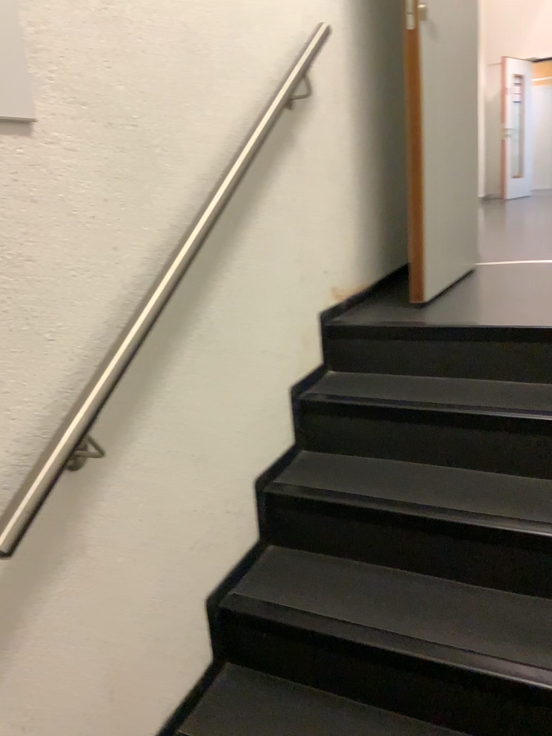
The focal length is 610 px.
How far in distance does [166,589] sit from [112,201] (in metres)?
0.82

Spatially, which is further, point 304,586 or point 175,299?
point 304,586

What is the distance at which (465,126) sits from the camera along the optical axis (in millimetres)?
2369

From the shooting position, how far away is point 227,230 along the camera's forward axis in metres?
1.54

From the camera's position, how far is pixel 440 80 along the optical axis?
7.92 feet

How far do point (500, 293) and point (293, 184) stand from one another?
992 millimetres

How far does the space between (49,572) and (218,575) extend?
555 mm

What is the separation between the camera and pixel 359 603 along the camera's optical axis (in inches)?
56.5

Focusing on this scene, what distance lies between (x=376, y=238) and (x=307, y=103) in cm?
64

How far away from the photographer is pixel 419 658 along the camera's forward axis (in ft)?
4.18

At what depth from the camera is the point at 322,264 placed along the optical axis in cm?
202

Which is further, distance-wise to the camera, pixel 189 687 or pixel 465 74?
pixel 465 74

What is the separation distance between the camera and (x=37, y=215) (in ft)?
3.11

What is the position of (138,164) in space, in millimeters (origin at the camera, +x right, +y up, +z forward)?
(-259, 371, 1164)

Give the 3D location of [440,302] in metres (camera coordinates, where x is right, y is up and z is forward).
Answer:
(0.60, 0.21, 2.21)

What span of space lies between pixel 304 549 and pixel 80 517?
0.75 metres

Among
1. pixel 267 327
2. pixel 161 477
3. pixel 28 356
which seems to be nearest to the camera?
pixel 28 356

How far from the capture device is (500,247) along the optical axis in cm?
369

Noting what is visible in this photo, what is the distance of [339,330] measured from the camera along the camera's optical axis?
6.56 ft

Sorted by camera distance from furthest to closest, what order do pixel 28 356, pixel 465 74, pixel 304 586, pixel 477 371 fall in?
1. pixel 465 74
2. pixel 477 371
3. pixel 304 586
4. pixel 28 356

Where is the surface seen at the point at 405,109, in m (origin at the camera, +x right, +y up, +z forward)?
(0.43, 0.83, 2.03)

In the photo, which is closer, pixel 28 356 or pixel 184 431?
pixel 28 356

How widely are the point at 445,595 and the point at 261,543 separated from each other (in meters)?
0.50
